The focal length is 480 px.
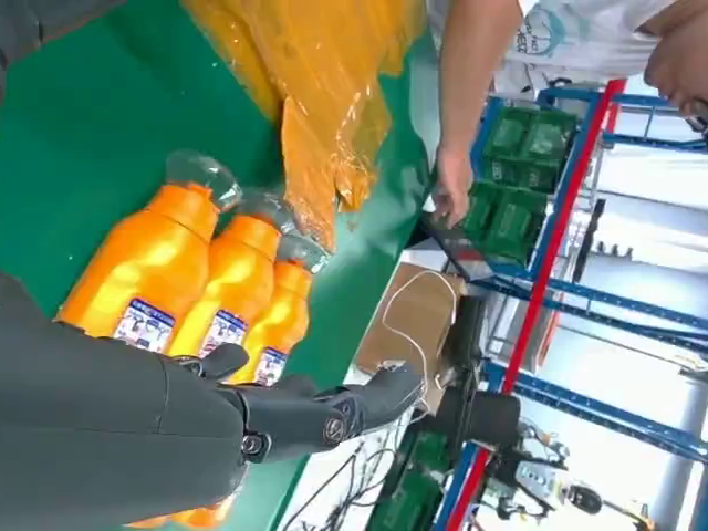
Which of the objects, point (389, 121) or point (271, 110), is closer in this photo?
point (271, 110)

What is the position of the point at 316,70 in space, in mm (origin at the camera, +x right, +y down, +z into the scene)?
(-40, -204, 499)

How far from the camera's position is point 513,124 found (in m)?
2.95

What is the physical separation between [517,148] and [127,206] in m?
2.81

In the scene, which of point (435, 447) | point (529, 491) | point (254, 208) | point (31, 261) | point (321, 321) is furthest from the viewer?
point (529, 491)

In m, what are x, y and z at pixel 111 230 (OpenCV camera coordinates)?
(-0.179, -0.026, 0.338)

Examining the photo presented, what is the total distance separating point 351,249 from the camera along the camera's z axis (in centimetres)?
69.9

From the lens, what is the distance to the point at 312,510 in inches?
32.85

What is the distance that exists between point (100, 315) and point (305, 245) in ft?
0.73

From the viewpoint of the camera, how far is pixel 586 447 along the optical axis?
14.064 ft

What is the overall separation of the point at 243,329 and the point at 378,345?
1.467 feet

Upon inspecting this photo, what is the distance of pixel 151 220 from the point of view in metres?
0.32

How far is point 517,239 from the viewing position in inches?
102.96

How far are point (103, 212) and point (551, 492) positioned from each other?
4511 mm

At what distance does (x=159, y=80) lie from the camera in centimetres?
34.2

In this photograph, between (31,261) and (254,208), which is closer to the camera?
(31,261)

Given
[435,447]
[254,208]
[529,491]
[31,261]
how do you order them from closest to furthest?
[31,261] < [254,208] < [435,447] < [529,491]

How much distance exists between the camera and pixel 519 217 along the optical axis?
2660 mm

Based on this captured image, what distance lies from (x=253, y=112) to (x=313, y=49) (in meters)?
0.10

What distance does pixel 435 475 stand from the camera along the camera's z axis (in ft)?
8.03

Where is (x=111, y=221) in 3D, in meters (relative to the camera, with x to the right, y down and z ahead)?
(-0.178, -0.032, 0.336)

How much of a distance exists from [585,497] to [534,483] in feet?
1.33

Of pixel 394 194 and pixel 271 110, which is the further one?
pixel 394 194
